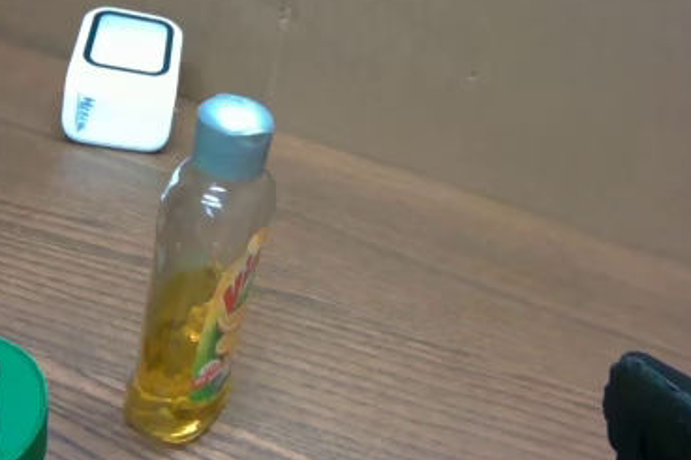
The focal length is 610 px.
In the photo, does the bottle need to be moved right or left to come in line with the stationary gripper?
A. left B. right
B
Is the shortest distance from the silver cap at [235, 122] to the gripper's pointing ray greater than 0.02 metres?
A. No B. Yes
B
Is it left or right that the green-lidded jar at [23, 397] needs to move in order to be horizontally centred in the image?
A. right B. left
A
